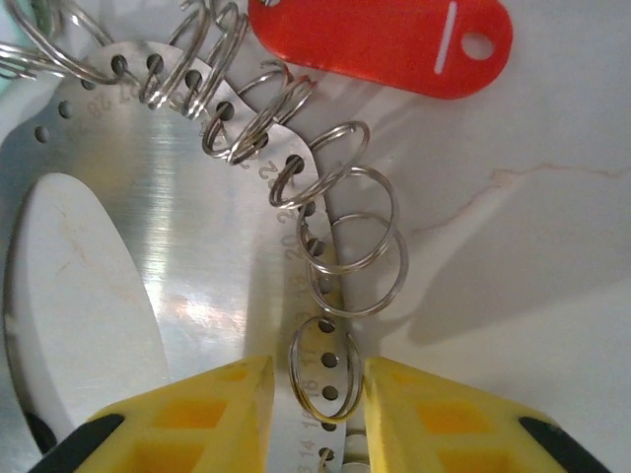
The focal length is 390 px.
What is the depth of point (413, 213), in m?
0.085
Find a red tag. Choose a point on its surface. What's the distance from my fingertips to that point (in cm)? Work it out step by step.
Where the fingertips would meet: at (319, 375), depth: about 9.4 cm
Red tag: at (397, 43), depth: about 7.2 cm
Ahead = object depth - fingertip depth = 7.2 - 9.4 = -2.2 cm
Right of the fingertips: about 1.4 cm
Down from the fingertips: about -7.0 cm
Straight-line distance = sqrt(ahead^2 + right^2 + down^2) = sqrt((-2.2)^2 + 1.4^2 + (-7.0)^2) = 7.5 cm
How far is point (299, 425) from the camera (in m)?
0.106
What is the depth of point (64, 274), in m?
0.107
